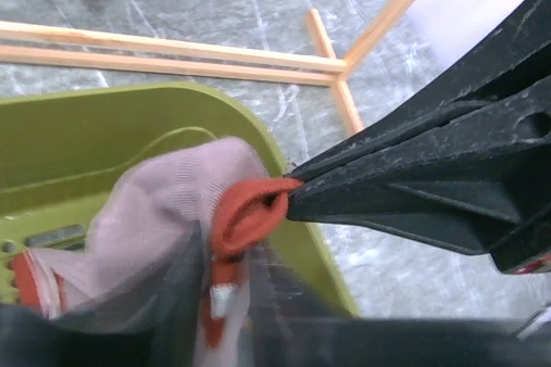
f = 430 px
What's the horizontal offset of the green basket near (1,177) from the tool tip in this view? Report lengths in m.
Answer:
0.18 m left
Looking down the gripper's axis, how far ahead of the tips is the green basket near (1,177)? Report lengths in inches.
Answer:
around 5 in
